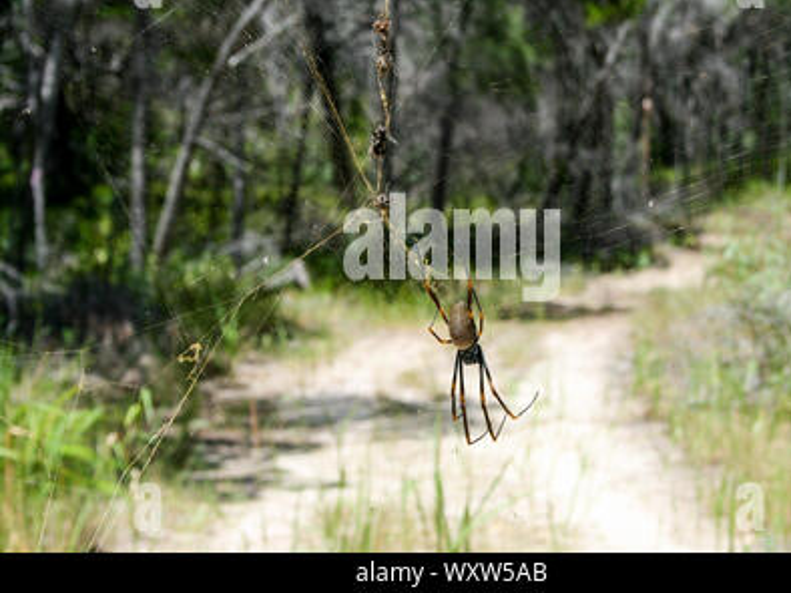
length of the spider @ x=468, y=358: 100 mm
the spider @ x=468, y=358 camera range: 802 mm
